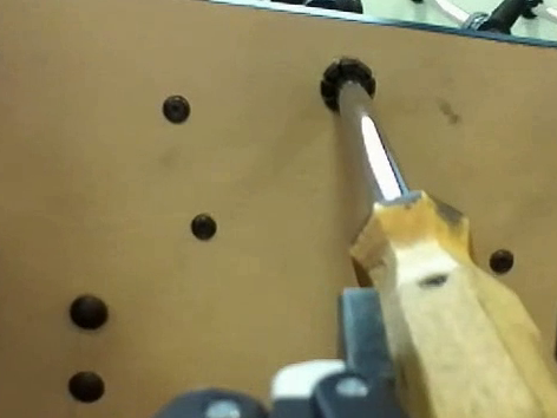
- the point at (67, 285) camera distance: 19.5 in
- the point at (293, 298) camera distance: 19.6 in
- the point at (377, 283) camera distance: 7.6 in
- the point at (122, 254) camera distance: 19.2 in
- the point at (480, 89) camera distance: 18.0 in
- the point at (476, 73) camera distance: 17.9 in
